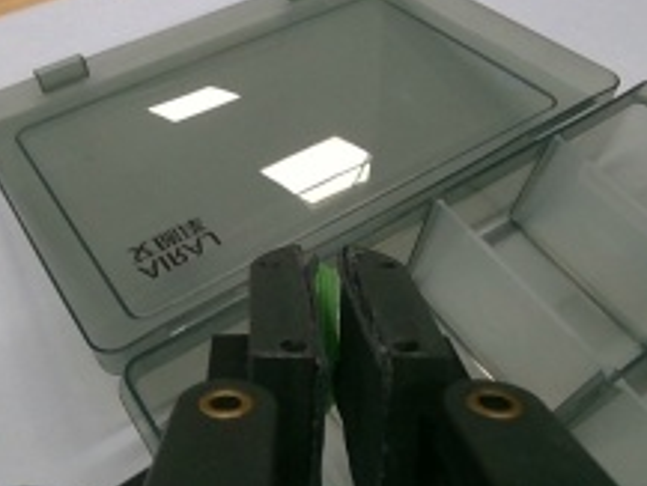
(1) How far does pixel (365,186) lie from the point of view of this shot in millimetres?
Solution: Depth: 232 millimetres.
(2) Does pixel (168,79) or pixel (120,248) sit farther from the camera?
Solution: It's pixel (168,79).
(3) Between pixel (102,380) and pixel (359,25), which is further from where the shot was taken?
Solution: The more distant is pixel (359,25).
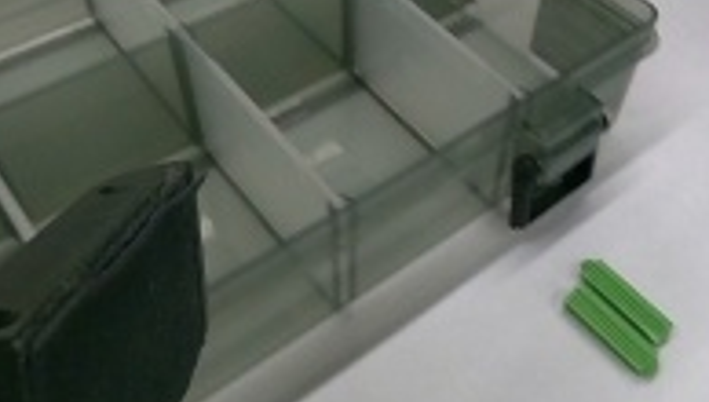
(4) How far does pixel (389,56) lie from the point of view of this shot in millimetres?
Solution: Depth: 207 millimetres.
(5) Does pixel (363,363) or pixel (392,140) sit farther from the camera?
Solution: It's pixel (392,140).
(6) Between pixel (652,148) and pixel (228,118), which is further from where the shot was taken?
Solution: The more distant is pixel (652,148).
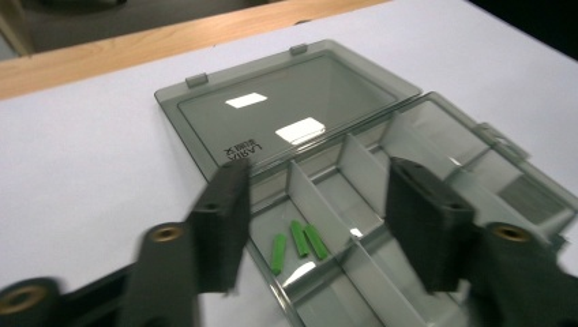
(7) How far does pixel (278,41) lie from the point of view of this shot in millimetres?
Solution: Depth: 342 millimetres.
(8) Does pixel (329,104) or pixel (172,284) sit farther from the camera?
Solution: It's pixel (329,104).
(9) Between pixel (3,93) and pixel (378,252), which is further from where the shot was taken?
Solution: The more distant is pixel (3,93).
